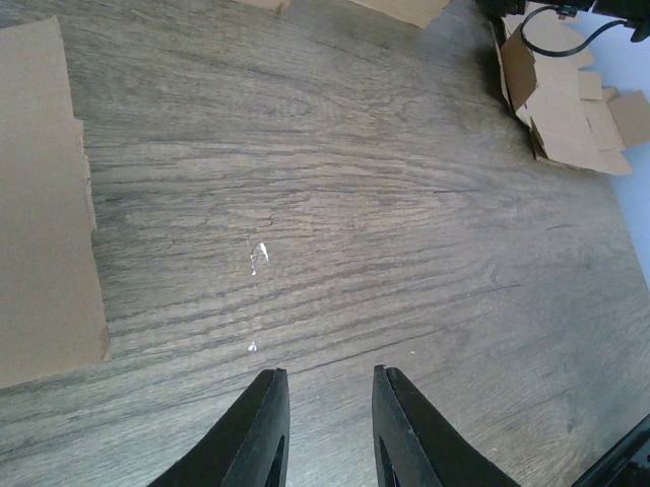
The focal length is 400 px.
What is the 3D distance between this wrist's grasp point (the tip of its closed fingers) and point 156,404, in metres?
0.155

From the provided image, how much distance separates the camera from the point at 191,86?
27.0 centimetres

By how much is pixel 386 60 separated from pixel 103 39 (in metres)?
0.254

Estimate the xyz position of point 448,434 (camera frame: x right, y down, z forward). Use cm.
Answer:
(1.9, 2.9, 6.2)

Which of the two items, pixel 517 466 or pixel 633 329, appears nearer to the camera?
pixel 517 466

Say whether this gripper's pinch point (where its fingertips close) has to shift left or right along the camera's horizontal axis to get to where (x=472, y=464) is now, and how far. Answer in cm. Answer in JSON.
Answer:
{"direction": "right", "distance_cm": 1.9}

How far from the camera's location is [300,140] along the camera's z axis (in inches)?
12.15

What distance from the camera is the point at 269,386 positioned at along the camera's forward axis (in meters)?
0.082

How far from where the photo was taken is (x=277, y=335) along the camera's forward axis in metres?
0.257

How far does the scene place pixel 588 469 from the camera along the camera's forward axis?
0.398 m

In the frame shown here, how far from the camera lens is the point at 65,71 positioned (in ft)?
0.643

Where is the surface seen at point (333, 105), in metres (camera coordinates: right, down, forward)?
(0.004, -0.121, 0.338)

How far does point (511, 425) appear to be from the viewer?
1.159 ft

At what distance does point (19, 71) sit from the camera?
0.195 meters

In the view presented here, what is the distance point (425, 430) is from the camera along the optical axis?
0.063 meters

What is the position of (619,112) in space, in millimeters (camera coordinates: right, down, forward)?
(463, -216, 628)

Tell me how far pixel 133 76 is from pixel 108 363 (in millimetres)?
175

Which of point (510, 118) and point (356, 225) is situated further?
point (510, 118)

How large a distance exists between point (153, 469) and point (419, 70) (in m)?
0.416

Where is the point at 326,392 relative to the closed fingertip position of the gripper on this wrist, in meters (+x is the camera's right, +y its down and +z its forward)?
(-0.002, 0.062, 0.170)

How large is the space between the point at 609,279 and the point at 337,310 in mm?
447

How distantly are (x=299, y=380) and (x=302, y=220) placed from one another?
0.111m

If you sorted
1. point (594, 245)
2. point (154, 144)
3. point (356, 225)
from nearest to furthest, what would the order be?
point (154, 144)
point (356, 225)
point (594, 245)

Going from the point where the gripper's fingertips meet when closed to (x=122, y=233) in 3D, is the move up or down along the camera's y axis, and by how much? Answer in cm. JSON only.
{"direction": "up", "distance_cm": 4.2}

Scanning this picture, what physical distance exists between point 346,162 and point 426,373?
0.597 feet

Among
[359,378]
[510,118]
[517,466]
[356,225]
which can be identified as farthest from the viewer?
[510,118]
